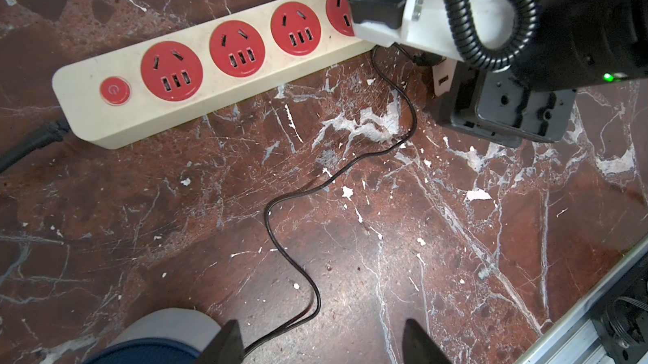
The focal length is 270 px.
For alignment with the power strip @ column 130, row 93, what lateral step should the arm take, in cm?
Left: 11.9 cm.
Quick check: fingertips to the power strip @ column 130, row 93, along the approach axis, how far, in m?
0.115 m.
